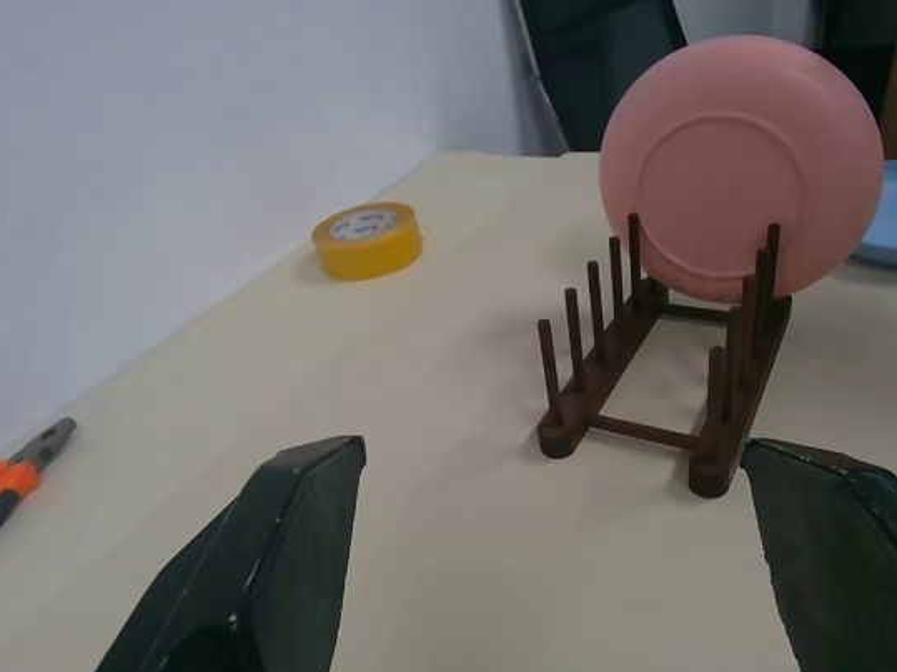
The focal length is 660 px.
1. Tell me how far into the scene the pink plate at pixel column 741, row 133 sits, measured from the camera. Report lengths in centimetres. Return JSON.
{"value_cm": 36.4}
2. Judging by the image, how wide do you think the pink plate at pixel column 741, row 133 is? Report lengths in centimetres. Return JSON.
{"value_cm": 15.8}
